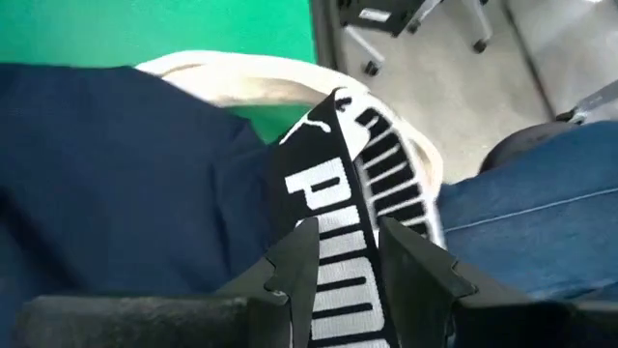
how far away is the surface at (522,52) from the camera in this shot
Roughly 175.6 cm from the viewpoint.

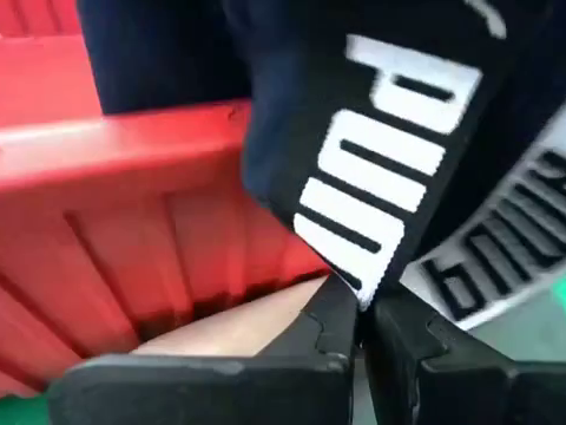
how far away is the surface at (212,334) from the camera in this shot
Roughly 20.0 cm from the viewpoint.

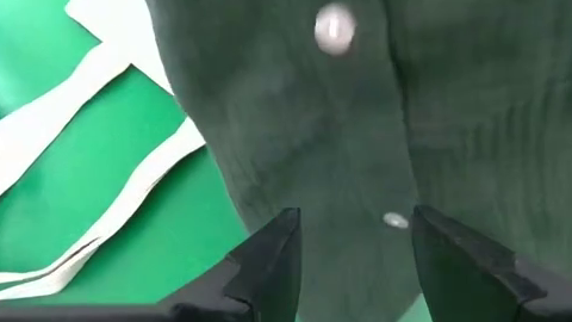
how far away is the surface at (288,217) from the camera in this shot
Roughly 9.6 cm from the viewpoint.

